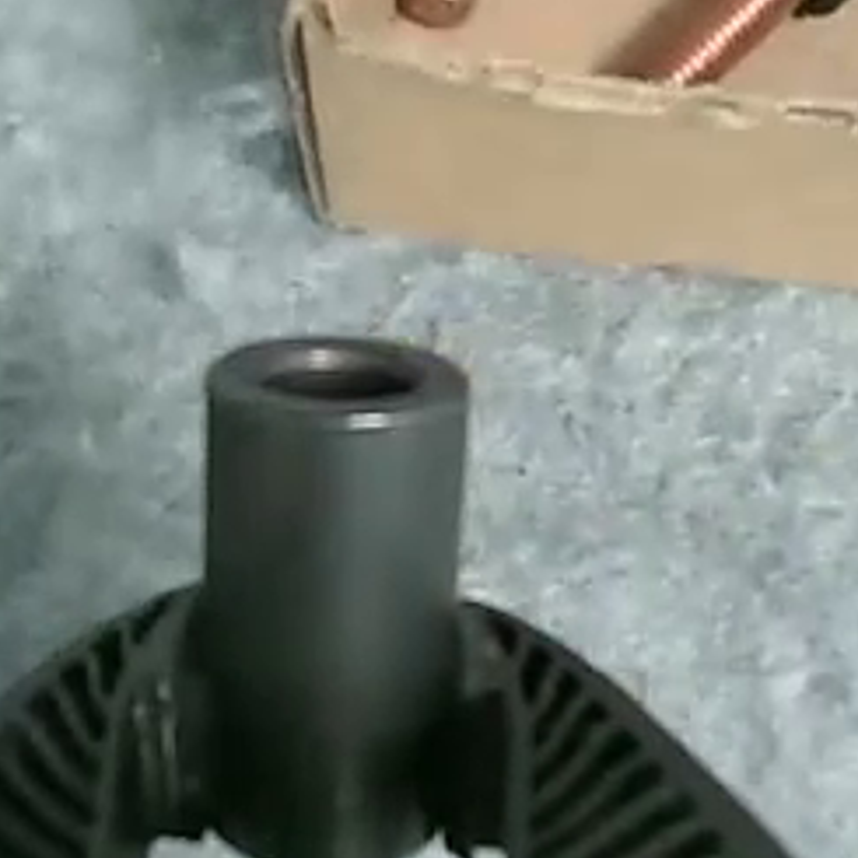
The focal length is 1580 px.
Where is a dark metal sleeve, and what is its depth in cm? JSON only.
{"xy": [323, 632], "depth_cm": 10.8}
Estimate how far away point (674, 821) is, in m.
0.099
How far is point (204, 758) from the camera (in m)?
0.114
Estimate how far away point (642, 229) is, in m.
0.189
